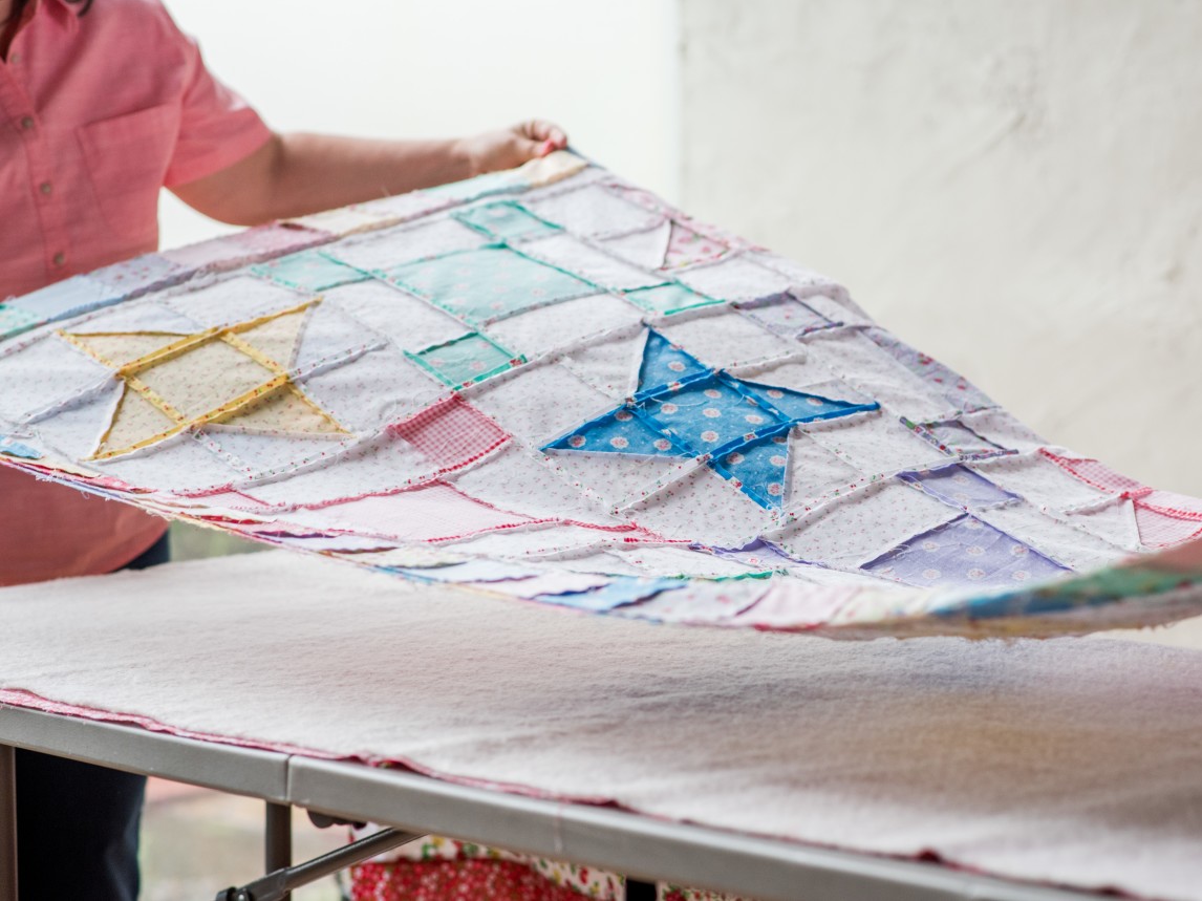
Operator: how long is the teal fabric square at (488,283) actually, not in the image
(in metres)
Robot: It measures roughly 0.20 meters.
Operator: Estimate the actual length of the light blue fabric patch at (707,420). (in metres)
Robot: Maybe 0.30 meters.
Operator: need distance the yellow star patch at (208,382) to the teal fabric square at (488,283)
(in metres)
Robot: About 0.30 meters, straight-line.
